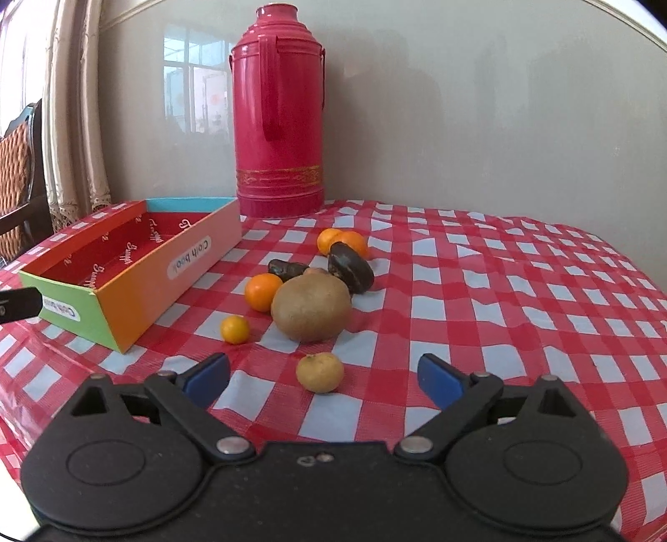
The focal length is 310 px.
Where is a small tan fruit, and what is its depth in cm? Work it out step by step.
Position in the image: (320, 373)
Opposite edges: (296, 372), (343, 372)
Size in pixels = 343 - 296 = 47 px
True size ≈ 2.8 cm
Distance from the camera = focal length · true size / size in pixels = 310 · 2.8 / 47 = 18.5 cm
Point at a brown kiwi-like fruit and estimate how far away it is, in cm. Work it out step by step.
Position in the image: (311, 307)
Opposite edges: (271, 314), (350, 301)
Size in pixels = √((350 - 271)² + (314 - 301)²) = 80 px
True size ≈ 5.6 cm
Distance from the camera = focal length · true size / size in pixels = 310 · 5.6 / 80 = 21.7 cm
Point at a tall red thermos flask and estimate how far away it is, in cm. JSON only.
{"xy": [276, 63], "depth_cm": 33.4}
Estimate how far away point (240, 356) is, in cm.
20.8
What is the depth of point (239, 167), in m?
0.46
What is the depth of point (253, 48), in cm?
34.4
